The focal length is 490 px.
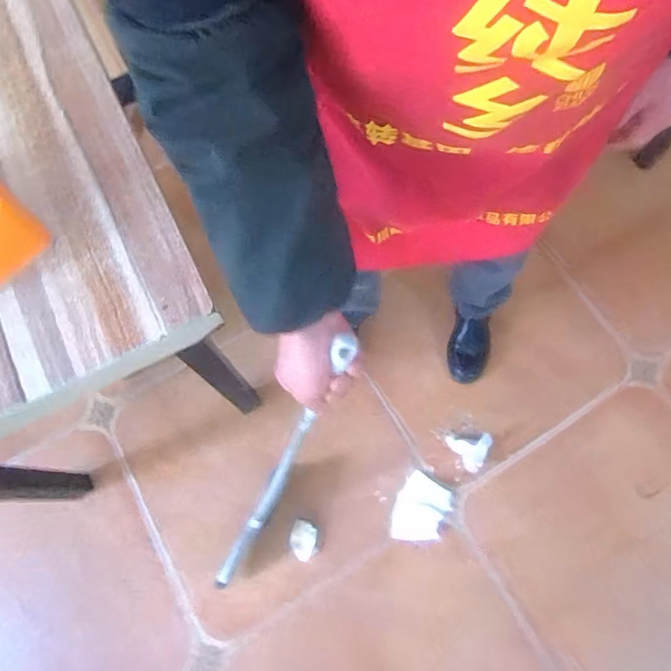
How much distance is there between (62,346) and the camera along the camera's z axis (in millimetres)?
513

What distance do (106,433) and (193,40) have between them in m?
1.173

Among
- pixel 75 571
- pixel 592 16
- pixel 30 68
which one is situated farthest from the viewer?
pixel 75 571

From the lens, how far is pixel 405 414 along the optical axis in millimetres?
1218

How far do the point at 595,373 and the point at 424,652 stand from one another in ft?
2.458

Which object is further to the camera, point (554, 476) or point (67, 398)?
point (554, 476)

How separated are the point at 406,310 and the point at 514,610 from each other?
73.9cm

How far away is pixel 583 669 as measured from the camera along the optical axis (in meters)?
1.055

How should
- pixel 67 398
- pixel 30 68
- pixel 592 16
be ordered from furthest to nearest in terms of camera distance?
pixel 30 68
pixel 67 398
pixel 592 16

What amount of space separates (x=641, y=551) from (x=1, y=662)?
143.2cm

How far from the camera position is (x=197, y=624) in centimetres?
106.8

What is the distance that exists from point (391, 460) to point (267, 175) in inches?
37.40

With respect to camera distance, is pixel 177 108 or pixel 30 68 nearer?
pixel 177 108

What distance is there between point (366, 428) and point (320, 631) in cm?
45.1

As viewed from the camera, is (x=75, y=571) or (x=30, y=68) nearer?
(x=30, y=68)

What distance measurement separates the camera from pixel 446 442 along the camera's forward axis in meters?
1.182

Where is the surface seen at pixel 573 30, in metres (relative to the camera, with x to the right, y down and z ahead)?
(0.105, -0.135, 0.212)

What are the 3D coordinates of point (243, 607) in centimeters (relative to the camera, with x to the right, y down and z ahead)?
(-20.0, 59.3, 109.8)

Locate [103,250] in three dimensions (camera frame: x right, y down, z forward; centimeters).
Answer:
(-25.5, -9.4, 54.7)

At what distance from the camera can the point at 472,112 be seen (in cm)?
32.5

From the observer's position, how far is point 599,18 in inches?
7.87

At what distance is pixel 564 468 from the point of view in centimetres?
123.3

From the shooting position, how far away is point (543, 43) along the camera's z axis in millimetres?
227
